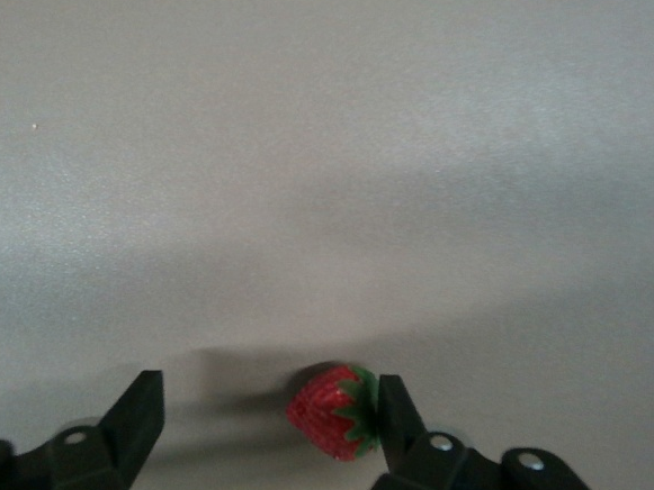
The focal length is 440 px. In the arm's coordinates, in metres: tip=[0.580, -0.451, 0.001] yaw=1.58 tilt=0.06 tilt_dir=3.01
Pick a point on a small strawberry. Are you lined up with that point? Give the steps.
Small strawberry: at (332, 409)
Spot straight below the gripper: (270, 400)
Offset right in the picture ≈ 0.022 m
Offset up in the picture ≈ 0.005 m, ignoring height (the point only appears below the landing spot because of the viewpoint)
Picture right, in the arm's axes = (cos(yaw), sin(yaw)) = (cos(1.58), sin(1.58)) = (-0.009, 1.000)
Picture up, in the arm's axes = (-sin(yaw), cos(yaw)) = (-1.000, -0.009)
Move = offset right · picture right + offset up · picture up = 0.022 · (-0.009, 1.000) + 0.005 · (-1.000, -0.009) = (-0.005, 0.022) m
Target = tip + move = (0.580, -0.451) + (-0.005, 0.022) = (0.575, -0.429) m
Length of the move = √((-0.005)² + 0.022²) = 0.023 m
Lined up (within 0.02 m)? 0.023 ≥ 0.02, so no
